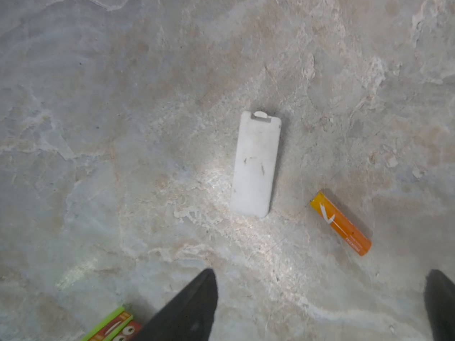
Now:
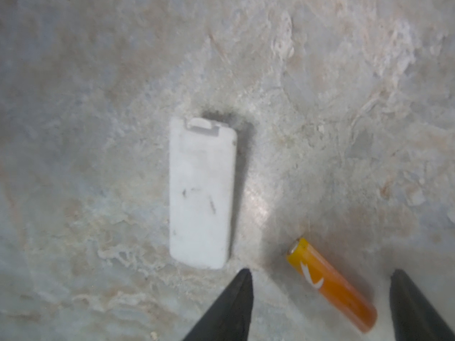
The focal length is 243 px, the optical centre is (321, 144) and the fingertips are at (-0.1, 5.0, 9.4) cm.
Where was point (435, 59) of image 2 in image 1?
[396, 77]
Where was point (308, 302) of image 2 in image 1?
[323, 242]
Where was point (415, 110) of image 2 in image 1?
[387, 107]
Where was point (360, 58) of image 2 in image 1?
[353, 78]
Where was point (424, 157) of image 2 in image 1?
[395, 135]
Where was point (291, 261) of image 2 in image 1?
[313, 205]
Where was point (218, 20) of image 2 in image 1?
[270, 58]
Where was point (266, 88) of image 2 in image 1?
[297, 96]
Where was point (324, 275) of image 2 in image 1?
[335, 213]
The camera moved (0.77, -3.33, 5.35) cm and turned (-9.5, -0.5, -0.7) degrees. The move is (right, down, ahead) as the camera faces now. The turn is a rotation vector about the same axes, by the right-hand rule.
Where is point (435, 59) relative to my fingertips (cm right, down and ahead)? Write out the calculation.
Match in image 1: (396, 77)
Lens distortion: small
With the camera's turn undone = (396, 77) rotated by (9.5, 0.5, 0.7) degrees = (404, 32)
Shift in x = 404 - 435 = -31 px
Pixels from centre = 404 - 321 = 83 px
Depth = (focal length × move right - pixels from centre × move ahead) / shift = (243 × 0.77 - 83 × 5.35) / (-31) = (187.11 - 444.05) / (-31) = -256.94 / (-31) = 8.3 cm
Right of the camera ≈ 3.9 cm
Down from the camera ≈ -2.7 cm
From the fingertips = (right, down, depth) - fingertips = (3.9, -2.7, 8.3) - (-0.1, 5.0, 9.4) = (4.0, -7.7, -1.1) cm
Would the fingertips close on that exact spot? no
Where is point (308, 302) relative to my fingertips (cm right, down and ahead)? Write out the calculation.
Match in image 1: (323, 242)
Lens distortion: small
With the camera's turn undone = (323, 242) rotated by (9.5, 0.5, 0.7) degrees = (324, 198)
Shift in y = 198 - 302 = -104 px
Pixels from centre = 198 - 144 = 54 px
Depth = (focal length × move down - pixels from centre × move ahead) / shift = (243 × (-3.33) - 54 × 5.35) / (-104) = (-809.19 - 288.9) / (-104) = -1098.09 / (-104) = 10.6 cm
Right of the camera ≈ -0.5 cm
Down from the camera ≈ 6.5 cm
From the fingertips = (right, down, depth) - fingertips = (-0.5, 6.5, 10.6) - (-0.1, 5.0, 9.4) = (-0.4, 1.5, 1.2) cm
Would the fingertips close on that exact spot? maybe
